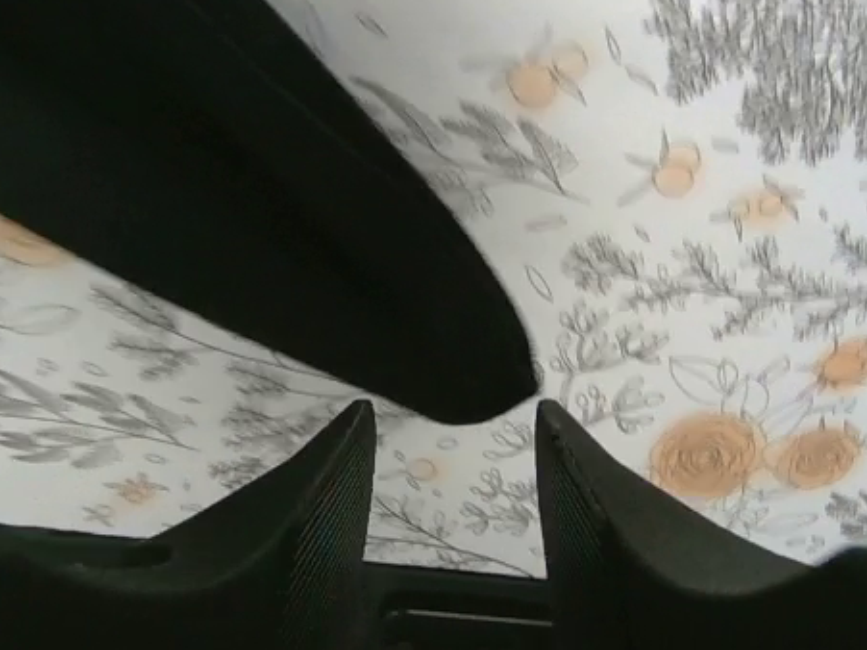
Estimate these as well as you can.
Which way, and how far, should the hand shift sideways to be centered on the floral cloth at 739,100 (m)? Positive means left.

-0.074

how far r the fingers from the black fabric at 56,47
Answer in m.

0.127

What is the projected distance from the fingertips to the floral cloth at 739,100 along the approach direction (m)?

0.091

